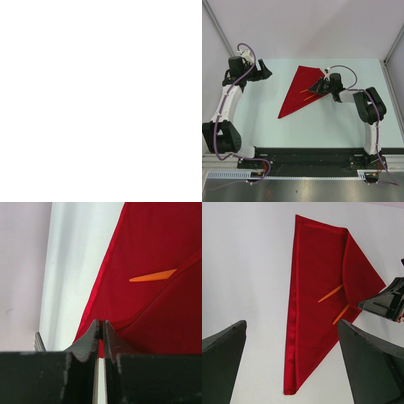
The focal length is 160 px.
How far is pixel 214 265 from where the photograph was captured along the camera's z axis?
0.344m

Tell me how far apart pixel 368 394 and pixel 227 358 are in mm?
87

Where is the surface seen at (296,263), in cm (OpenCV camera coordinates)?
(-1.8, -10.3, 43.2)

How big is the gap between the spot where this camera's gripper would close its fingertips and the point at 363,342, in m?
0.069

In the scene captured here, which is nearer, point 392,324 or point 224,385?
point 224,385

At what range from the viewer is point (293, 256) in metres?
0.432

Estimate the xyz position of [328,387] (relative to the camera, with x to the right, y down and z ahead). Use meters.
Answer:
(0.065, 0.213, 0.418)

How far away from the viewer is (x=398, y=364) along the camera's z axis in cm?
6.7

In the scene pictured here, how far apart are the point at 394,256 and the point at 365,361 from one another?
2.087 ft

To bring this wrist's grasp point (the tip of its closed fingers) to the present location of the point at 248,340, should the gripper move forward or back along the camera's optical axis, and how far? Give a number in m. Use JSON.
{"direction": "forward", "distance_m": 0.202}

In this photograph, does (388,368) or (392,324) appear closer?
(388,368)

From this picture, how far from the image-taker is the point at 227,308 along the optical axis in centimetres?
34.2

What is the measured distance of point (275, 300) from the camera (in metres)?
0.394

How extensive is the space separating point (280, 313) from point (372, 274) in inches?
13.62

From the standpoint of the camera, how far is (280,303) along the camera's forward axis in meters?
0.398

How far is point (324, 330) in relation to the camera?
0.435 m

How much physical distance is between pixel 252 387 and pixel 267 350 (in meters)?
0.081

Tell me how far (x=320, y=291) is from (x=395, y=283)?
0.180 m

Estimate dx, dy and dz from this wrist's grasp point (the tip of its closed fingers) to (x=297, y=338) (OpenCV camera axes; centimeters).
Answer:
(-0.3, 6.7, 25.0)

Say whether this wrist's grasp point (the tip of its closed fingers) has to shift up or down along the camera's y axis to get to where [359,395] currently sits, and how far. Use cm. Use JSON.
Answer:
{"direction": "down", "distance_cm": 3.9}

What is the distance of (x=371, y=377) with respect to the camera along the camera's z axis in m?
0.089

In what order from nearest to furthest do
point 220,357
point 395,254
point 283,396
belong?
point 220,357 < point 283,396 < point 395,254

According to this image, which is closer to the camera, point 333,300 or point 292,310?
point 292,310

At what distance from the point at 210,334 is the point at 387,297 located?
15.65 inches

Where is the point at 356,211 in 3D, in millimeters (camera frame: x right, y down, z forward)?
(183, -314, 571)

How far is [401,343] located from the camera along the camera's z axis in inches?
21.98

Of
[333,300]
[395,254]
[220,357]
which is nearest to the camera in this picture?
[220,357]
